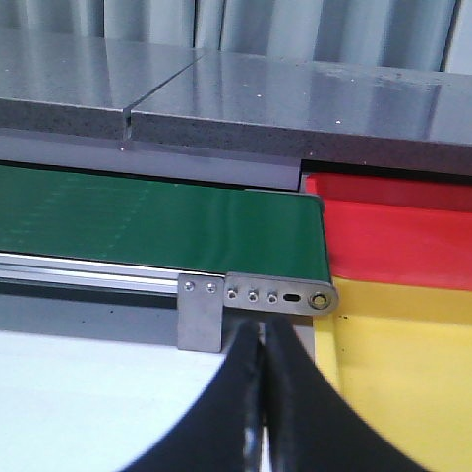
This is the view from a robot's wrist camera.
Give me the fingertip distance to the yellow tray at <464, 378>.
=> roughly 29.6 cm
